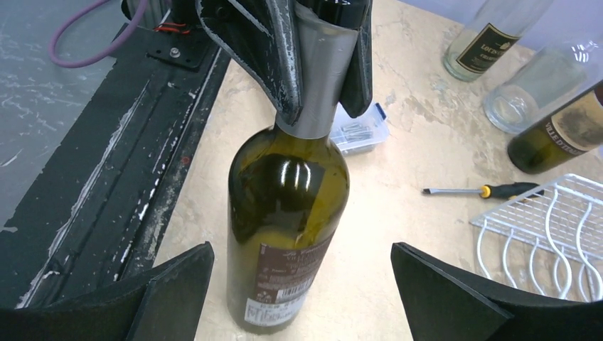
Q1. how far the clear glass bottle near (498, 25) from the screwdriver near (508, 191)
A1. approximately 26.1 cm

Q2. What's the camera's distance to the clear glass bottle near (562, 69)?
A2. approximately 44.2 cm

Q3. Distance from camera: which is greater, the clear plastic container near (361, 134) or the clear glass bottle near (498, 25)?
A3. the clear glass bottle

